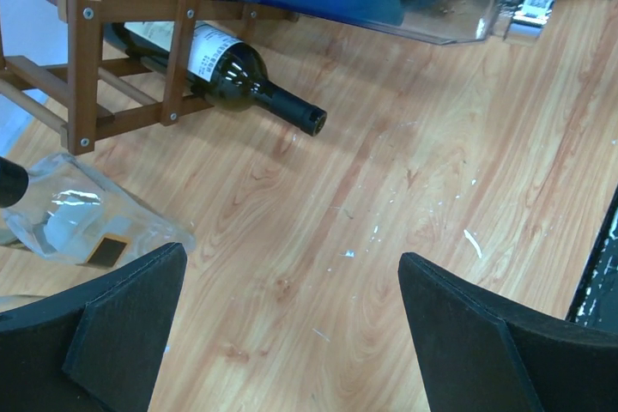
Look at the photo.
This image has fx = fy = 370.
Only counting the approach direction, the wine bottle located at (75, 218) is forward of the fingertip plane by 7.6 centimeters.
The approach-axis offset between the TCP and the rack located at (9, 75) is 22.5 centimeters.
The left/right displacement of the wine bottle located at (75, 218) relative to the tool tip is 15.2 centimeters left.
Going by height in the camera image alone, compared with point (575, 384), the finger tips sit higher.
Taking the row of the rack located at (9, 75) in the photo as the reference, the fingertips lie below it.
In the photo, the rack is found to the left of the gripper.
